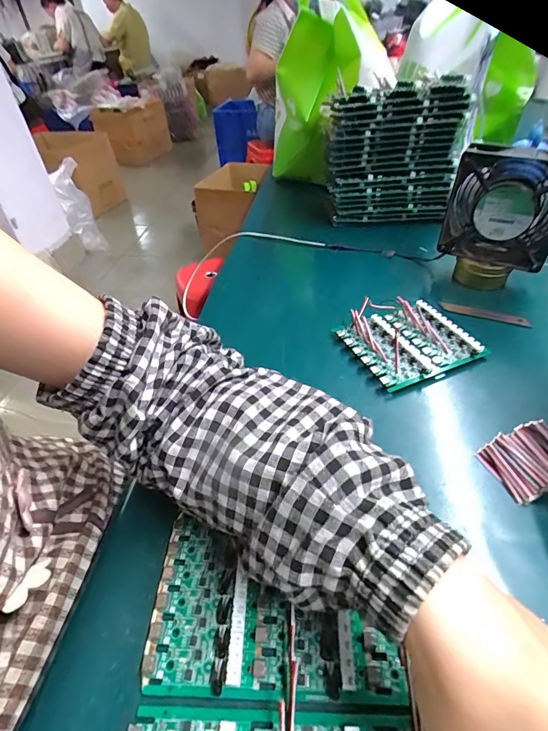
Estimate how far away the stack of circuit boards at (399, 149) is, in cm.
56.7
